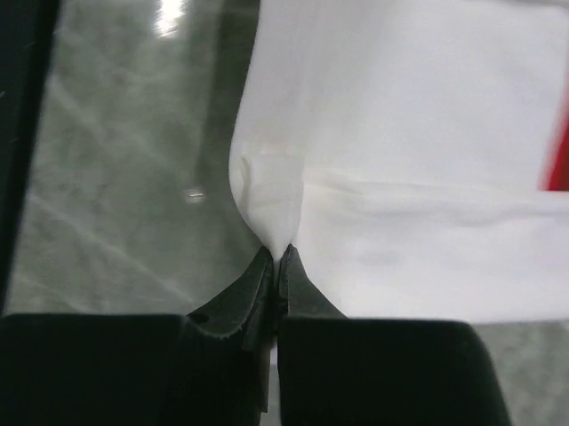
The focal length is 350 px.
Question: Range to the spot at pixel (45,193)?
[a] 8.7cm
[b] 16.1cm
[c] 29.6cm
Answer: [b] 16.1cm

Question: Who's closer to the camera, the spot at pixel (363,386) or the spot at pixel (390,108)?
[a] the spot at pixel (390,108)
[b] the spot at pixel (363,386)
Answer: [b] the spot at pixel (363,386)

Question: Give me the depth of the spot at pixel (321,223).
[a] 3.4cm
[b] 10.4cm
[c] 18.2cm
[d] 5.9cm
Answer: [c] 18.2cm

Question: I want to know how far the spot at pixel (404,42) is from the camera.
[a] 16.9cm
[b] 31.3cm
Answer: [a] 16.9cm

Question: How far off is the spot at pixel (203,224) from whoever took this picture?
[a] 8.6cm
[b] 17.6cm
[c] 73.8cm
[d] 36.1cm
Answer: [b] 17.6cm

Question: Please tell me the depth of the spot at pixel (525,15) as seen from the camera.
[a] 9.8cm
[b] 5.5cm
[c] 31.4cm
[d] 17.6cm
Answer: [d] 17.6cm

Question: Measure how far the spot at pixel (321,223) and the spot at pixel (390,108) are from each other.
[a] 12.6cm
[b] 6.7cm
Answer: [b] 6.7cm

